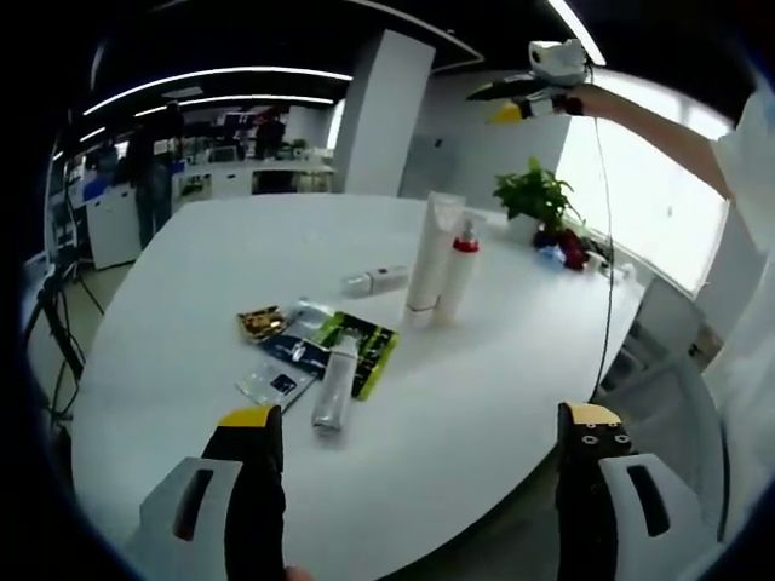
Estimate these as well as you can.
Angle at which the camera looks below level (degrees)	30
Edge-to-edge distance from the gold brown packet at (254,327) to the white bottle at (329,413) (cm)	8.3
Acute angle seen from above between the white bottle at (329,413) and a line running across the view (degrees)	87
